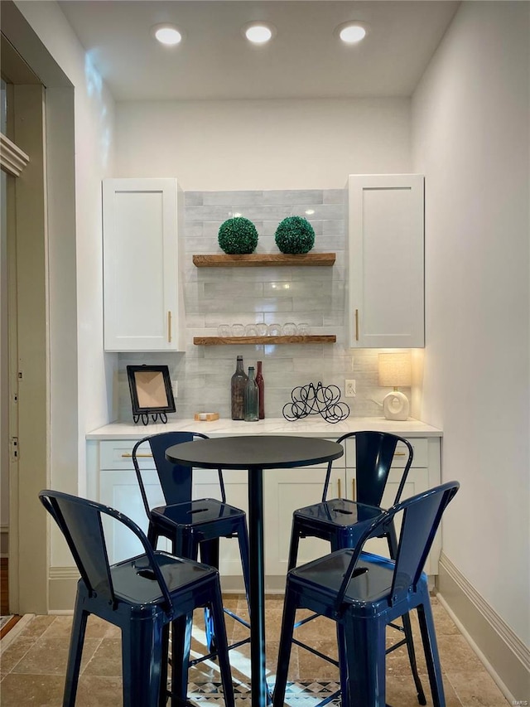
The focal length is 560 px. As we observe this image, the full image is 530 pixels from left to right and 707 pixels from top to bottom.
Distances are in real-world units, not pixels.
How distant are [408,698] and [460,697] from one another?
0.20m

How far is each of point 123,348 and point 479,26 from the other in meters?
2.50

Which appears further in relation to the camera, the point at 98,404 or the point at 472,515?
the point at 98,404

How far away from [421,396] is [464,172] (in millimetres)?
1418

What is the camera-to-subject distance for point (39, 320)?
2.92 metres

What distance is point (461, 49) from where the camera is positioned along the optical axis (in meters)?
2.71

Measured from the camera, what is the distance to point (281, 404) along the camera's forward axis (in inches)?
147

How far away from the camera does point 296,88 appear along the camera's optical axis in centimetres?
356

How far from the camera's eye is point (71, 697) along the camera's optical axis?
165 cm

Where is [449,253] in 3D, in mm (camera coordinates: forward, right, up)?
(2938, 973, 529)

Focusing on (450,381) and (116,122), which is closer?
(450,381)

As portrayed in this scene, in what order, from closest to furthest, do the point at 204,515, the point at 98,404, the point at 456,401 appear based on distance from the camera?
the point at 204,515 < the point at 456,401 < the point at 98,404

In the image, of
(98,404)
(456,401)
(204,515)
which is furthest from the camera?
(98,404)

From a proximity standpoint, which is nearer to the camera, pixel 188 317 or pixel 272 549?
pixel 272 549

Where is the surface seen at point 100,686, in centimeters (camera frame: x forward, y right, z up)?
(223, -66, -134)

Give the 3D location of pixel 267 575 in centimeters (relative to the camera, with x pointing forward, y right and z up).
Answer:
(311, 1, -124)

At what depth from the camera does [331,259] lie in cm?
351

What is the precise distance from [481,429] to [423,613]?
1.00 metres

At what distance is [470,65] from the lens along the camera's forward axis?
259cm

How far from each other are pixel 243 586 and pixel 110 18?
10.2ft

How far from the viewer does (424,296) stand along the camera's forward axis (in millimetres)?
3406

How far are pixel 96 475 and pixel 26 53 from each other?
7.06 feet

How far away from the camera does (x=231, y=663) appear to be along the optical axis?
2.39 metres
